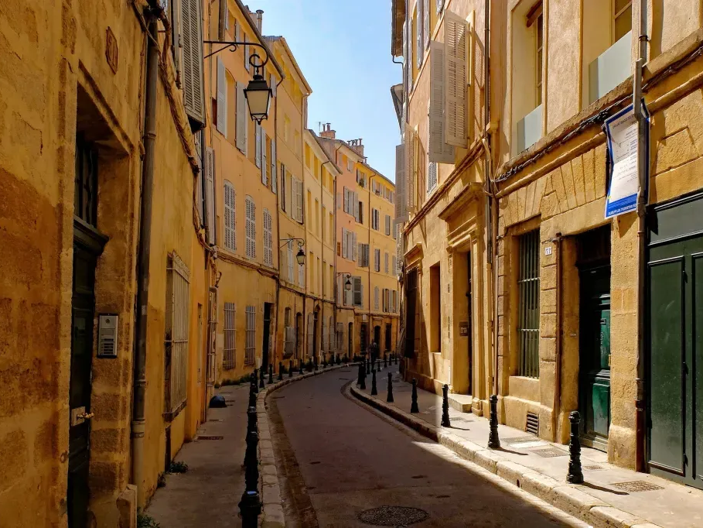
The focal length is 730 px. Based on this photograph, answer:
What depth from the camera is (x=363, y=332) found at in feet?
152

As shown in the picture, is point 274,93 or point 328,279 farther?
point 328,279

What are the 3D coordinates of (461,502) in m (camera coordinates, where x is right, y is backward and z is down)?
(1.02, -6.79, 2.21)

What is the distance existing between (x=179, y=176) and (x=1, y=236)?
5.53 metres

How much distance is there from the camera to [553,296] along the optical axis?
9.81 m

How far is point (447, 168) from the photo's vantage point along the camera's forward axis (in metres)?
16.7

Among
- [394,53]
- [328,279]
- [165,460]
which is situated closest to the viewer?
[165,460]

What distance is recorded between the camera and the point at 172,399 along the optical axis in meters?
7.98

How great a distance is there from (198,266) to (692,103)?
7467 mm

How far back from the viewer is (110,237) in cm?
523

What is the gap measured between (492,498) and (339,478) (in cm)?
189

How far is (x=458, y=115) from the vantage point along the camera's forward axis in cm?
1435

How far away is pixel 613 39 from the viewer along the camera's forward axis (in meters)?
9.29

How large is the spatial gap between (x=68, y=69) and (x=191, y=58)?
6025 millimetres

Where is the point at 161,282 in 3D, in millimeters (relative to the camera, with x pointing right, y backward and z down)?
(-1770, -6856, 169)

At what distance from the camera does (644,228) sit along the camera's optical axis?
755cm

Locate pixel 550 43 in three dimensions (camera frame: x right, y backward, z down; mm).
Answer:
(2832, -10425, -3135)

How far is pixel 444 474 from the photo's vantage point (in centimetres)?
824

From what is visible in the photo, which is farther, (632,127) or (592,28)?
(592,28)

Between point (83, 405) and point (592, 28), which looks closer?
point (83, 405)

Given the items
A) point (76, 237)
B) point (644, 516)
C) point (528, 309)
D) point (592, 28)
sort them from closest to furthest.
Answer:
point (76, 237)
point (644, 516)
point (592, 28)
point (528, 309)

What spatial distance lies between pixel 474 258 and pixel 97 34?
33.2ft

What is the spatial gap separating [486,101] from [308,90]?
22.6 meters
